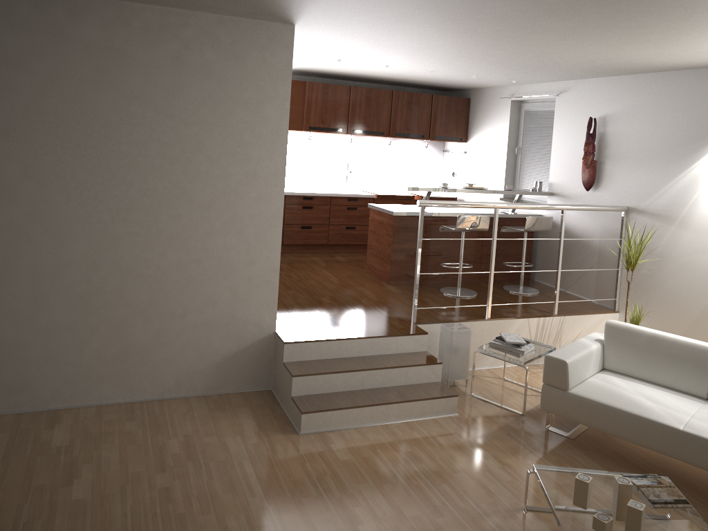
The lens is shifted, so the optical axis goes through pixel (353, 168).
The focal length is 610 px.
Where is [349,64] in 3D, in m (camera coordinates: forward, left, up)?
(6.74, 0.05, 1.16)

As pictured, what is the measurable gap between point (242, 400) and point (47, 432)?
4.21 ft

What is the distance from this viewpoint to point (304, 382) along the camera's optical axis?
426 centimetres

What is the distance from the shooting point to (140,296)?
429cm

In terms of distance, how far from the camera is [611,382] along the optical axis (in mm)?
4235

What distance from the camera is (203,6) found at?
13.5ft

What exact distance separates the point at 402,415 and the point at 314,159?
4694 mm

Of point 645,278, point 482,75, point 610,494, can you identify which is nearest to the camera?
point 610,494

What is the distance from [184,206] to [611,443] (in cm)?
341

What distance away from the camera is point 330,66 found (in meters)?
7.06

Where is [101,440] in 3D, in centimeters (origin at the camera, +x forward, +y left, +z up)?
(377, 157, -169)

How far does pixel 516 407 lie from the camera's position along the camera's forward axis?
184 inches

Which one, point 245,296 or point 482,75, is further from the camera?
point 482,75

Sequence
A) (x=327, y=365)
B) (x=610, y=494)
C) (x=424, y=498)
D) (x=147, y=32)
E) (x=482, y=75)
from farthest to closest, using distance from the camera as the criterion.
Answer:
(x=482, y=75) → (x=327, y=365) → (x=147, y=32) → (x=424, y=498) → (x=610, y=494)

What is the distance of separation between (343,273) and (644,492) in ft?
13.6

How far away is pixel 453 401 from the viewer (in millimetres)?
4447

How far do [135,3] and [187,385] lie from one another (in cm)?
276

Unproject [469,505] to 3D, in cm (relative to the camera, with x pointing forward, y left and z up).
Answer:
(335, -64, -186)

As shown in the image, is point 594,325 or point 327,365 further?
point 594,325

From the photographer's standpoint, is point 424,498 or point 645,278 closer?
point 424,498

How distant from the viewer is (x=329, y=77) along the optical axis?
8353 mm

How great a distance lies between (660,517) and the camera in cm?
293

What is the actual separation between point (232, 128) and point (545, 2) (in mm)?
2327
